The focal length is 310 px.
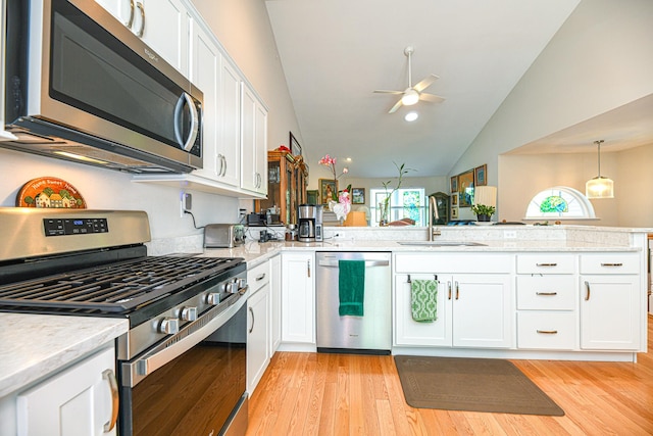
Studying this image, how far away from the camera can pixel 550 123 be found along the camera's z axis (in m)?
4.30

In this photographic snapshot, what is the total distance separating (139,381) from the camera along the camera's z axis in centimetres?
74

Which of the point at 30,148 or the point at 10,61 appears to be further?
the point at 30,148

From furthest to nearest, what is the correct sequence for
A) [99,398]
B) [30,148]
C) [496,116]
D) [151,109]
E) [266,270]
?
[496,116], [266,270], [151,109], [30,148], [99,398]

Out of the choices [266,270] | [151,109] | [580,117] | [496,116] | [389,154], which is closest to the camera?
[151,109]

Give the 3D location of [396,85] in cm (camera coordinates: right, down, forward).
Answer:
(112, -213, 495)

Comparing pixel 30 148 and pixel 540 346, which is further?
pixel 540 346

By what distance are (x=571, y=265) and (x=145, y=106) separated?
289 cm

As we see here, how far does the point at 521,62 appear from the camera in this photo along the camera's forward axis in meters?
4.60

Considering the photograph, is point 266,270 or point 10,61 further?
point 266,270

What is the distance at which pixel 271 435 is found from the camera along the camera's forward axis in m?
1.58

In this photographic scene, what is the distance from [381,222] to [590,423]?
2159 millimetres

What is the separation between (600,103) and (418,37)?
2.27 m

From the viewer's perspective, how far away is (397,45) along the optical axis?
4250 millimetres

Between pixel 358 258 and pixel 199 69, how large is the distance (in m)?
1.66

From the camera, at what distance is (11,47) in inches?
27.5

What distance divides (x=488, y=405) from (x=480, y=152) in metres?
5.58

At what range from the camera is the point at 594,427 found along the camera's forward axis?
5.38ft

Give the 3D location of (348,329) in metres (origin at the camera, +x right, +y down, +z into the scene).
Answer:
(0.18, 0.90, 2.48)

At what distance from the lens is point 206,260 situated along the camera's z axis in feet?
4.88

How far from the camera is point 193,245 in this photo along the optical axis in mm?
2023

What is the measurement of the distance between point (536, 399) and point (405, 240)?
1572 millimetres

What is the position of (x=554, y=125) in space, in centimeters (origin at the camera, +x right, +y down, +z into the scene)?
(312, -127, 421)
